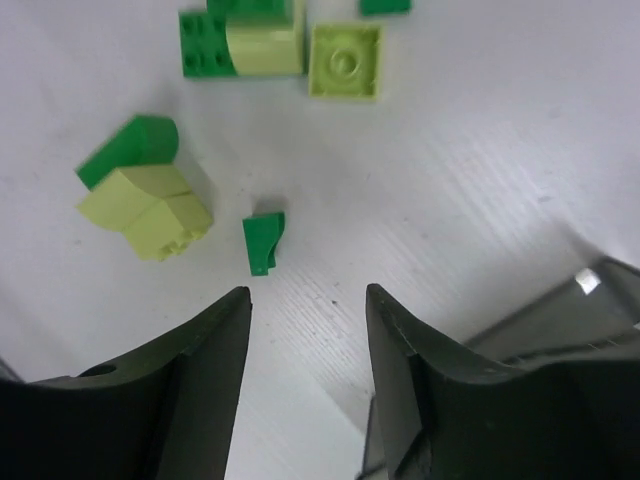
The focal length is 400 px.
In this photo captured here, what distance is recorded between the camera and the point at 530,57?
0.596 ft

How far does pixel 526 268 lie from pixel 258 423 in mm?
188

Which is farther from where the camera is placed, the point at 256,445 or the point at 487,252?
the point at 256,445

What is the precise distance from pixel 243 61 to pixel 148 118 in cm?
5.6

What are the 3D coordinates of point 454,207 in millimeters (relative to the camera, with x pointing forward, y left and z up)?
(204, -68, 18)

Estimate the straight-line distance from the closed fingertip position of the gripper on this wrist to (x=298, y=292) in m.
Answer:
0.081

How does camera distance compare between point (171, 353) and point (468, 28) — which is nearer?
point (171, 353)

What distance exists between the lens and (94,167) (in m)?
0.196

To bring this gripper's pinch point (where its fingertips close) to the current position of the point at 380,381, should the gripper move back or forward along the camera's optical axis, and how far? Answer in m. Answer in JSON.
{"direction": "back", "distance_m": 0.040}

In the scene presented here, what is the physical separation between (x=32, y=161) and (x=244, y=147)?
0.135 meters

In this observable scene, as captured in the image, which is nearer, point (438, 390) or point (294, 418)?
point (438, 390)

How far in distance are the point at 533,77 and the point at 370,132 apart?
8.0 cm

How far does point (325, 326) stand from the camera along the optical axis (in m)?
0.232

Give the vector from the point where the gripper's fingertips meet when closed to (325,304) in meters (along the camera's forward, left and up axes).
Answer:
(0.079, -0.007, -0.016)

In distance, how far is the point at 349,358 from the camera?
0.768ft

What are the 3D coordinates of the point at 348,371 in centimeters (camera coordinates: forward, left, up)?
(23.6, -1.6, -7.7)

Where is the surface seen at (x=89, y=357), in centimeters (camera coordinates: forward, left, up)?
(26.5, 15.8, -7.8)

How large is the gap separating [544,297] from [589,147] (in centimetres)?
7.8

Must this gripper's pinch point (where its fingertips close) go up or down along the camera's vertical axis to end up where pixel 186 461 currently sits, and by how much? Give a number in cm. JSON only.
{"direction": "down", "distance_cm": 2.5}

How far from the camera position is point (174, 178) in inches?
8.43

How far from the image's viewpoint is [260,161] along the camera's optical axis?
214 mm

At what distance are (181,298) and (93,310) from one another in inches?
2.54

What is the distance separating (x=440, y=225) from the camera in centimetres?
20.7

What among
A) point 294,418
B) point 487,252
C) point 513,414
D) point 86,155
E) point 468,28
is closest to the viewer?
point 513,414

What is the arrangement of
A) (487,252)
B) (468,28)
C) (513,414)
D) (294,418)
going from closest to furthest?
(513,414), (468,28), (487,252), (294,418)

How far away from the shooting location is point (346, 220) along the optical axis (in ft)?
0.703

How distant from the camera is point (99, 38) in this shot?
0.212 metres
